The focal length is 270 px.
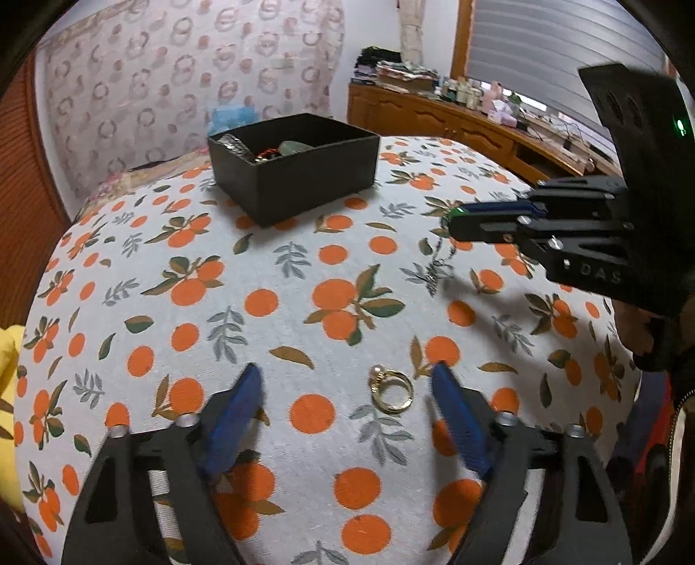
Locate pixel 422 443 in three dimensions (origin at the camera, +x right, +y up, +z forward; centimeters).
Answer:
(3.5, -6.9, 10.8)

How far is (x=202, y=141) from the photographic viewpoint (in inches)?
60.39

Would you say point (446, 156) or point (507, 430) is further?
point (446, 156)

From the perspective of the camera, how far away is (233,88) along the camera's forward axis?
4.496ft

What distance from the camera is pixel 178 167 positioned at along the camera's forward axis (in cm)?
95.4

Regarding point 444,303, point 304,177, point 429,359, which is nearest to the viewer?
point 429,359

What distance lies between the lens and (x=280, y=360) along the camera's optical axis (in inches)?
5.26

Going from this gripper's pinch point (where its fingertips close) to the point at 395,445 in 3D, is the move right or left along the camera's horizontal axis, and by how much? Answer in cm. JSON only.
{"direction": "right", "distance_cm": 2.3}

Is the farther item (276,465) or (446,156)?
(446,156)

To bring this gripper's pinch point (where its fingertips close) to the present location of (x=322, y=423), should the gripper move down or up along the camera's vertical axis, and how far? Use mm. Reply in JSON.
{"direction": "down", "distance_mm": 24}

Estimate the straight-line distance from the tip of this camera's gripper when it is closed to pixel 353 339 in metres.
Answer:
0.019

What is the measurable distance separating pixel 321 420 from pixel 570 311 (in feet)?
0.703

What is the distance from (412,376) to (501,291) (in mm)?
104

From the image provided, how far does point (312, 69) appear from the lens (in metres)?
1.484

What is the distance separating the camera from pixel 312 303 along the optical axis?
159mm

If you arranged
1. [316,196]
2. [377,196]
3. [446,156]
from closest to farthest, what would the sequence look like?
[316,196], [377,196], [446,156]

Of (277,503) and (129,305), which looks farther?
(129,305)

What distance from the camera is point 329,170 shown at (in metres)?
0.204

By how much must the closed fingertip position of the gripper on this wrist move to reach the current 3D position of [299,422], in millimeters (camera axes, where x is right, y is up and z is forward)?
(-22, -24, -18)

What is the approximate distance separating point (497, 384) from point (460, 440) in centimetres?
6.8

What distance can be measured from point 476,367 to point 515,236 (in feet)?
0.248

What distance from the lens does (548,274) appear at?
9.6 cm

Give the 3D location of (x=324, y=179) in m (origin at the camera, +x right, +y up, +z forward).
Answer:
(-0.019, 0.097, 0.207)

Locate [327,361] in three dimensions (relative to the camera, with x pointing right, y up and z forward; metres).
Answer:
(-0.010, -0.034, 0.136)

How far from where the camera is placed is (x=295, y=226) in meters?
0.206

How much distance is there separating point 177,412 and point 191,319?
0.192 ft

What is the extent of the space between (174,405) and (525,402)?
19.3 centimetres
